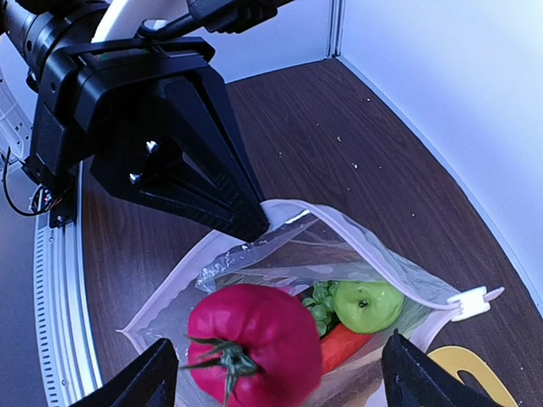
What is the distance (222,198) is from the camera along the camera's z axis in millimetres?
137

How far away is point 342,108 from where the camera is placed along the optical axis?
0.603 meters

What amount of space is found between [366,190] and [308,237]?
372 millimetres

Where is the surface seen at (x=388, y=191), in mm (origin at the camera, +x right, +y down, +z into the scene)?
(198, -19, 483)

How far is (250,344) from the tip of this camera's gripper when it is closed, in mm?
40

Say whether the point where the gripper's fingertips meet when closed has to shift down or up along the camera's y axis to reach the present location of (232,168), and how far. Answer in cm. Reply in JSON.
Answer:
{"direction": "up", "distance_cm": 6.8}

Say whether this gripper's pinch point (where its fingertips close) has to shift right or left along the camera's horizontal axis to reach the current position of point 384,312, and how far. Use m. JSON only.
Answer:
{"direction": "right", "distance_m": 0.105}

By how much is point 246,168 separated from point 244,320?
0.073m

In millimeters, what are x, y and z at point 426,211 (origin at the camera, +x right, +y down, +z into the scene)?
(263, 17, 458)

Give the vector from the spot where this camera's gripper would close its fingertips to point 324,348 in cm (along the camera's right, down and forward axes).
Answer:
(5.1, 10.4, 18.8)

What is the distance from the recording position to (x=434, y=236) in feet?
1.416

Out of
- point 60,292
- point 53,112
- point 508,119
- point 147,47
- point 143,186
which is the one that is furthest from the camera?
point 60,292

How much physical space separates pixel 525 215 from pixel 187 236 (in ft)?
1.908

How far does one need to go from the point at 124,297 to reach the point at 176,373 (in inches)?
14.64

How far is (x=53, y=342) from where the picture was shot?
0.341 m

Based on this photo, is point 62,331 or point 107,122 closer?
point 107,122

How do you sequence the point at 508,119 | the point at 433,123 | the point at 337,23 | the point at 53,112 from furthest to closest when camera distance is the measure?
the point at 337,23
the point at 433,123
the point at 508,119
the point at 53,112

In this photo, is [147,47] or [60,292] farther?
[60,292]

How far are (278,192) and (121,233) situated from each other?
11.23 inches

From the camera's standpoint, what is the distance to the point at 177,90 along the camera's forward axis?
0.099 m

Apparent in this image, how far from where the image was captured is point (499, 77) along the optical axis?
0.338 metres

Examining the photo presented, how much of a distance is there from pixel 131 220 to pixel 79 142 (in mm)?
418

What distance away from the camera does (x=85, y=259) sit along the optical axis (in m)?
0.425

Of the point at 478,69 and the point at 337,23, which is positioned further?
the point at 337,23

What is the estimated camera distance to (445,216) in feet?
1.478

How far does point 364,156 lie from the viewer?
0.526 metres

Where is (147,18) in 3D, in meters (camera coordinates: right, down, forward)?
(-0.052, -0.074, 0.092)
